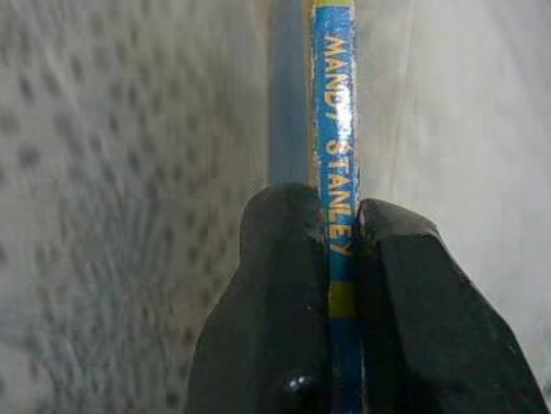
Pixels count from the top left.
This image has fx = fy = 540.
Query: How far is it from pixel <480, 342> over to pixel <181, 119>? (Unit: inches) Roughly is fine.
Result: 9
